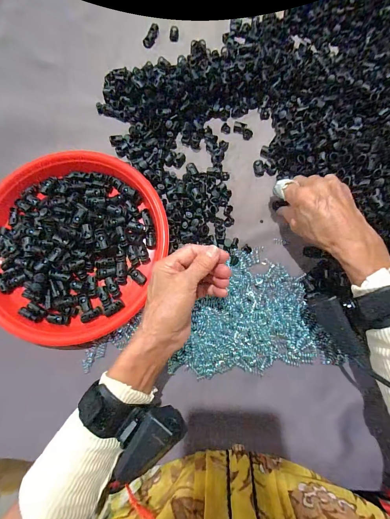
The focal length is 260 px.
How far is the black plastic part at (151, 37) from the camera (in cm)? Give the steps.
Edges: (157, 24), (145, 48)
Physical size ~ 4.4 cm
Size in pixels = sqrt((157 - 145)**2 + (48 - 24)**2) = 27 px
Distance = focal length * physical size / size in pixels = 260 * 4.4 / 27 = 42.4 cm
